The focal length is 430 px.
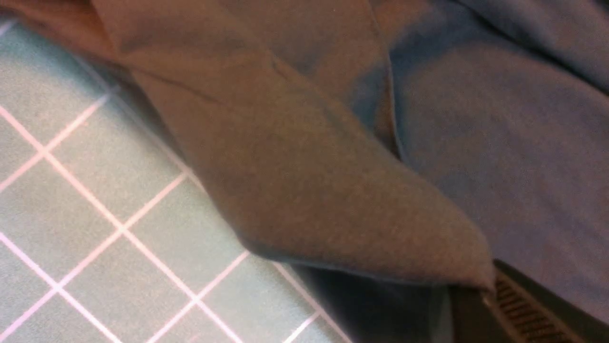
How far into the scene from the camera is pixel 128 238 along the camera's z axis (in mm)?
203

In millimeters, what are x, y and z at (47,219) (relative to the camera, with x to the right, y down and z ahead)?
(-121, 18, 197)

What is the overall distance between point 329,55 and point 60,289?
167mm

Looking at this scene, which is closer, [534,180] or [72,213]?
[72,213]

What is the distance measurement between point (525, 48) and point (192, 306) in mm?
220

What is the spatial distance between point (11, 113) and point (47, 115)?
0.015 meters

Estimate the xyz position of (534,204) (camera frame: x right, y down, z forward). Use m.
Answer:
(0.123, 0.014, 0.241)

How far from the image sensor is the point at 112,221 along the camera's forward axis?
202 millimetres

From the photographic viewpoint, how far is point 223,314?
21.3cm

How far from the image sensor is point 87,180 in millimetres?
199

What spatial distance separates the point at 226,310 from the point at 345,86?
0.124 m

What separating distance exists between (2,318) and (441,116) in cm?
23.3

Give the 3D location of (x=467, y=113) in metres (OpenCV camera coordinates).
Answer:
(0.083, -0.036, 0.233)

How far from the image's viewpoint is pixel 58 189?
197mm

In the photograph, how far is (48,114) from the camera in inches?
7.64

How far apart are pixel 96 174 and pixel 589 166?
26.0cm

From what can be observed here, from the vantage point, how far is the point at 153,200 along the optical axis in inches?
8.05

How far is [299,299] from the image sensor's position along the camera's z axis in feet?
0.719

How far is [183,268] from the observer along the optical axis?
0.209 meters

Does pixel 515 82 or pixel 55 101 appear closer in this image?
pixel 55 101
